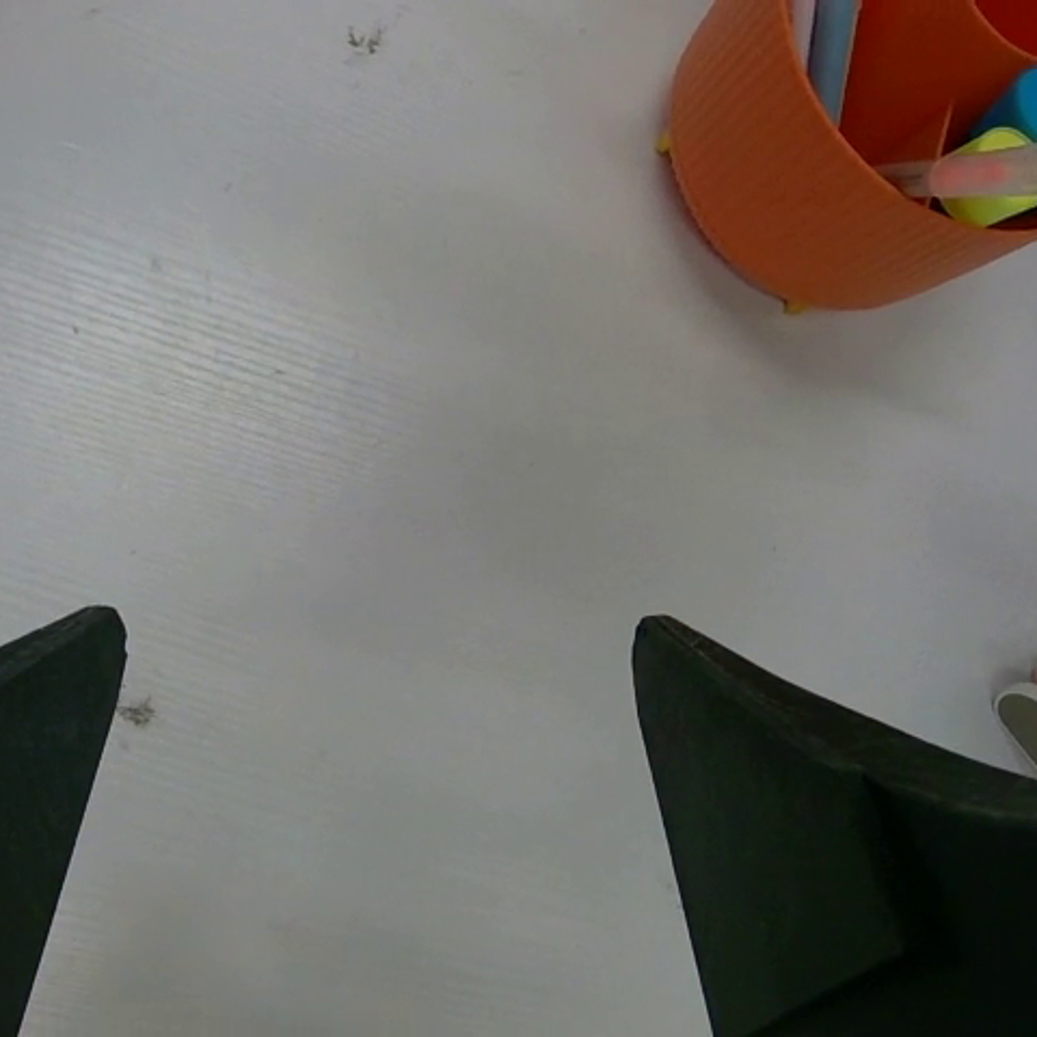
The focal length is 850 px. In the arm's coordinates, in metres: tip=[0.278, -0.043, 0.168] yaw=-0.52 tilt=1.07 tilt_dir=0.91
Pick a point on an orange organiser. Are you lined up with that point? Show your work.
Orange organiser: pixel (785, 193)
Where the gripper would land if it went straight down: (279, 653)
Offset right in the image: about 0.164 m
Offset up in the image: about 0.158 m
Image right, in the arm's axes = (cos(yaw), sin(yaw)) = (cos(-0.52), sin(-0.52)) = (0.868, -0.497)
Image up, in the arm's axes = (-sin(yaw), cos(yaw)) = (0.497, 0.868)
Move = offset right * image right + offset up * image up = 0.164 * (0.868, -0.497) + 0.158 * (0.497, 0.868) = (0.221, 0.056) m
Goal = tip + move = (0.278, -0.043) + (0.221, 0.056) = (0.499, 0.013) m
Length of the move = sqrt(0.221^2 + 0.056^2) = 0.228 m
Lined up (within 0.02 m)? 0.228 >= 0.02, so no
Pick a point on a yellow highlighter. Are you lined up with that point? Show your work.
Yellow highlighter: pixel (1001, 214)
Where the gripper would land if it went straight down: (279, 653)
Offset right in the image: about 0.208 m
Offset up in the image: about 0.134 m
Image right, in the arm's axes = (cos(yaw), sin(yaw)) = (cos(-0.52), sin(-0.52)) = (0.868, -0.497)
Image up, in the arm's axes = (-sin(yaw), cos(yaw)) = (0.497, 0.868)
Move = offset right * image right + offset up * image up = 0.208 * (0.868, -0.497) + 0.134 * (0.497, 0.868) = (0.247, 0.013) m
Goal = tip + move = (0.278, -0.043) + (0.247, 0.013) = (0.525, -0.030) m
Length of the move = sqrt(0.247^2 + 0.013^2) = 0.247 m
Lined up (within 0.02 m)? 0.247 >= 0.02, so no
